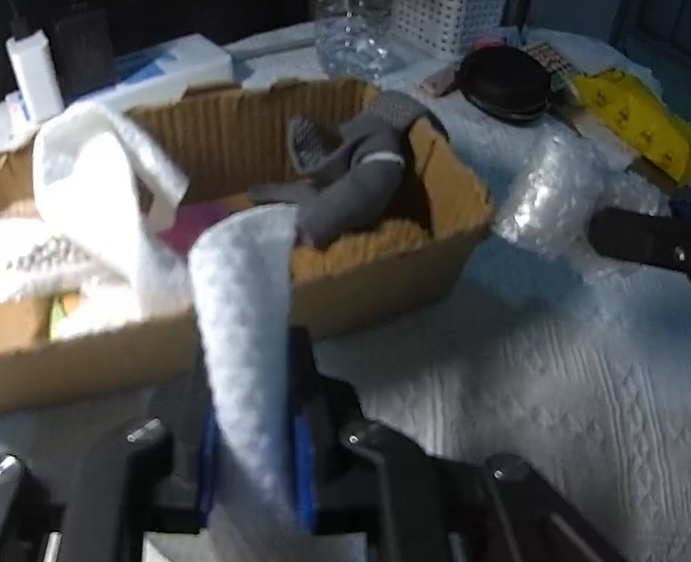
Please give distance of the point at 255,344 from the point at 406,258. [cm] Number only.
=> 10.4
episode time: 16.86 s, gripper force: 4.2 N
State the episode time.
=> The episode time is 16.86 s.
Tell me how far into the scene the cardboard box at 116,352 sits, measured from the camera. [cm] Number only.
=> 15.2
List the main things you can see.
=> There is an open cardboard box with a grey cloth item and white material in it, a gripper holding a white textured strip, bubble wrap, a round black case, a yellow packet and a white basket.
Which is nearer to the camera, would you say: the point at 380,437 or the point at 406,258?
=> point at 380,437
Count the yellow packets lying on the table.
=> There is one yellow packet on the table.
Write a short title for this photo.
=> Gripper Sorting Odds and Ends
